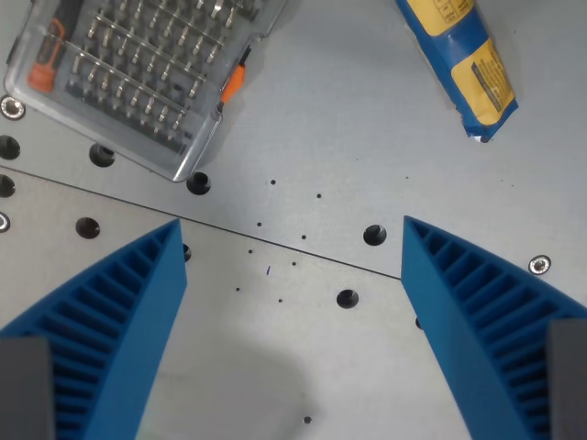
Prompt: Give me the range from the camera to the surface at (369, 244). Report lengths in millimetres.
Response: Maybe 433 millimetres.

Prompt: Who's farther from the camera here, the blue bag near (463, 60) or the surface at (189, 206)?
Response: The farther one is the surface at (189, 206).

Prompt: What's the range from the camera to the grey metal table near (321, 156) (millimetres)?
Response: Around 403 millimetres.

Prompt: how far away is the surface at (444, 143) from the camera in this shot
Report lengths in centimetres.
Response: Its depth is about 40.0 centimetres.

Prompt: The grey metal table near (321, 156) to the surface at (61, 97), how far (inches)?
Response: About 7.0 inches, straight-line.

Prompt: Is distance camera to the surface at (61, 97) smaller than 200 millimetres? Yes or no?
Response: No

